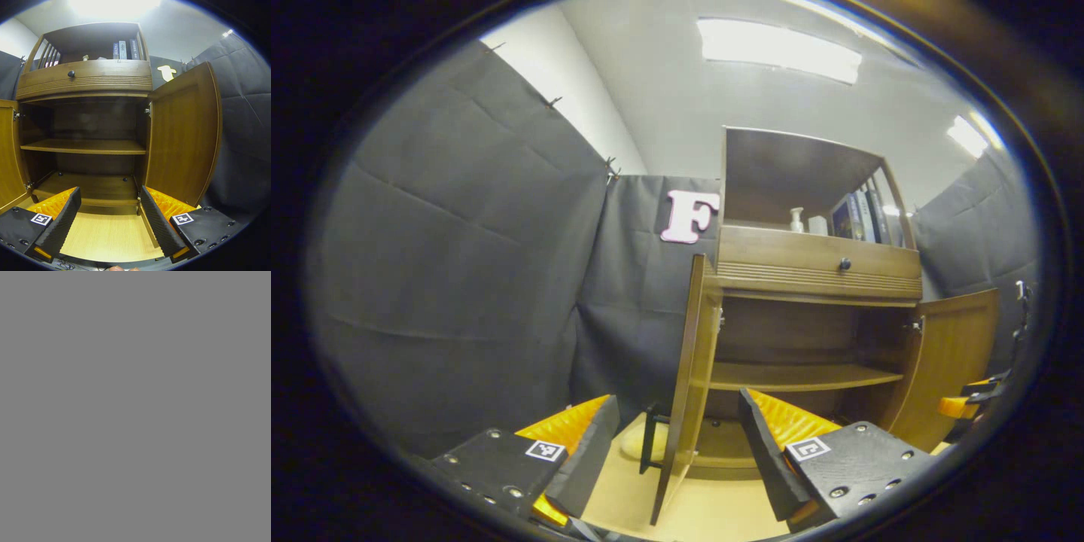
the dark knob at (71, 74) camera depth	31 centimetres
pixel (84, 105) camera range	68 centimetres
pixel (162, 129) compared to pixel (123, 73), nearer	pixel (162, 129)
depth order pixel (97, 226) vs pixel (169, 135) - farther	pixel (97, 226)
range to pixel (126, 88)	36 centimetres
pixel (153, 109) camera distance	35 centimetres
